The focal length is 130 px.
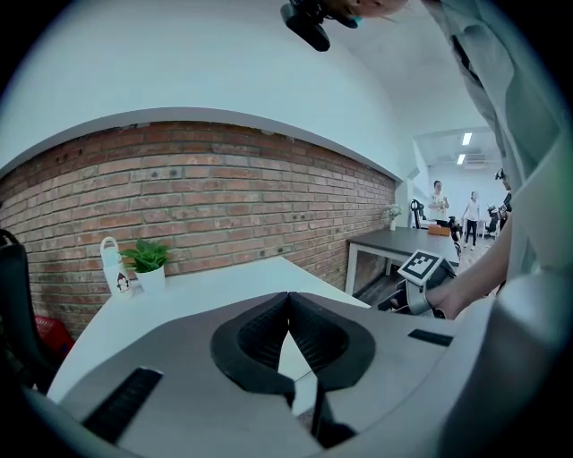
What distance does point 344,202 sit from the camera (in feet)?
3.531

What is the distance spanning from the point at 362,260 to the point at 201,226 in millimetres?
1491

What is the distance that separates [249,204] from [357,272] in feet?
4.296

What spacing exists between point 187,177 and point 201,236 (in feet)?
0.891

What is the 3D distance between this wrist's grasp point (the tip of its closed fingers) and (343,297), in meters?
0.365

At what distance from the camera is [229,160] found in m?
0.582

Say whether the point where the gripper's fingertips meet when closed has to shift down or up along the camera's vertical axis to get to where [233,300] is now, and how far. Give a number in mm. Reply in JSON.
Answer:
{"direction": "down", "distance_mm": 184}

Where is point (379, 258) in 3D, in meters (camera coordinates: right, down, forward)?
(1.263, 0.444, 1.650)

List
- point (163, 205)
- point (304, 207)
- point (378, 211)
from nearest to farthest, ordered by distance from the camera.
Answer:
point (163, 205), point (304, 207), point (378, 211)

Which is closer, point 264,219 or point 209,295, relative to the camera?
point 209,295

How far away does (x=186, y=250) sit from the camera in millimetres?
519

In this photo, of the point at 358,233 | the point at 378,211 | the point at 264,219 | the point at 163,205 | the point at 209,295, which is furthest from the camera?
the point at 378,211

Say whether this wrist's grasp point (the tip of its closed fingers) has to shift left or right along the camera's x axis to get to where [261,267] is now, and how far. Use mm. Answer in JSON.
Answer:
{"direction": "left", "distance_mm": 137}

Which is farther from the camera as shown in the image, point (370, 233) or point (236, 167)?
point (370, 233)

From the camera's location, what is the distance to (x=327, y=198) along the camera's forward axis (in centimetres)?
95.8

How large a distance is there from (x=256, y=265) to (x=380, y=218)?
1.648m

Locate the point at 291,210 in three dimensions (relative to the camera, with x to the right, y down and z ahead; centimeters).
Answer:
(2.0, -9.8, 79.7)

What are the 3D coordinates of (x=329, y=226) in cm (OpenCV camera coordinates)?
(31.7, -0.3, 100.0)

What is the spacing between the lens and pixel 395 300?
0.602 feet

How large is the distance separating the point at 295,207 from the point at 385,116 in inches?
76.13

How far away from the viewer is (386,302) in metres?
0.191

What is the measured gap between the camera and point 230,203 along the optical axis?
0.609 metres

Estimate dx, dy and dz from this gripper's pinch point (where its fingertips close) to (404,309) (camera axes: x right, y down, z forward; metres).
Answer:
(0.184, 0.084, 0.052)

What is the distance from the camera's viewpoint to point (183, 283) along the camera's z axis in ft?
1.477

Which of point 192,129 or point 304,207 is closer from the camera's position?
point 192,129

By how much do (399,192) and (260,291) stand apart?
97.15 inches

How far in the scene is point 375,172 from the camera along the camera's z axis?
4.549ft
